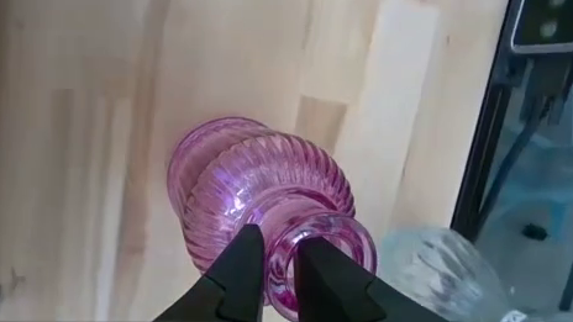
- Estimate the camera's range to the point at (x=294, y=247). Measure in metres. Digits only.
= 0.098
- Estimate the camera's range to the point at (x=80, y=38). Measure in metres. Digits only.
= 0.192
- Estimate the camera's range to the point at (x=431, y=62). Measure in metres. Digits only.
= 0.270
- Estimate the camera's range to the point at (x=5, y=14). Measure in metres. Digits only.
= 0.178
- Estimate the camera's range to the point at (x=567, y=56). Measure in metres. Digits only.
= 0.249
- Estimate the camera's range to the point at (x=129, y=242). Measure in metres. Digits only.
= 0.219
